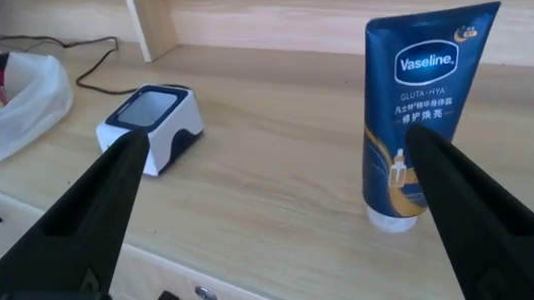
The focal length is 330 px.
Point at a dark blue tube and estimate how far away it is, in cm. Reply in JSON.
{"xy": [419, 112], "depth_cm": 24.8}
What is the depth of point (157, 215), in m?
0.377
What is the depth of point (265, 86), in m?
0.607
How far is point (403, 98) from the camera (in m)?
0.241
